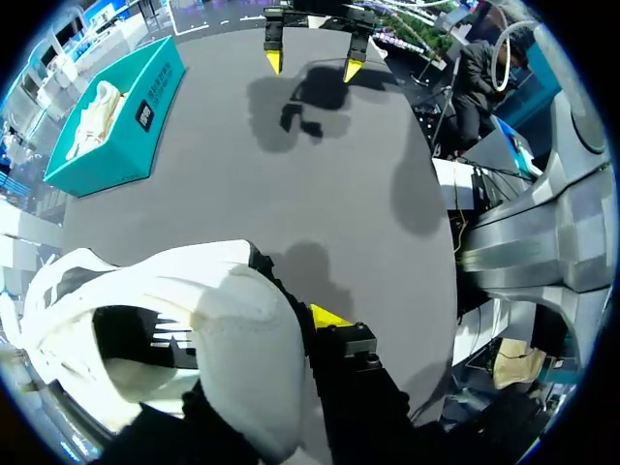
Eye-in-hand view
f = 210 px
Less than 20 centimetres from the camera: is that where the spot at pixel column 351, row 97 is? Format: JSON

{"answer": false}

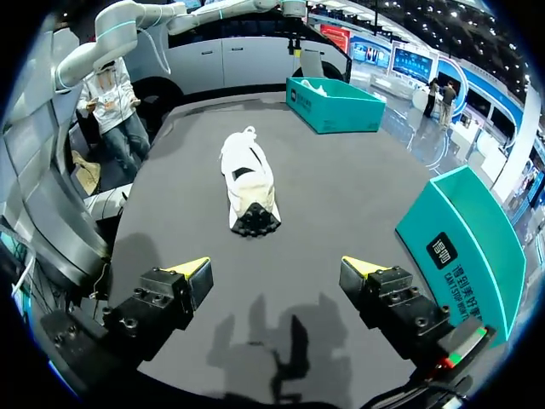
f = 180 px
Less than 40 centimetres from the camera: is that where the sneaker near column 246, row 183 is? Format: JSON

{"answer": true}

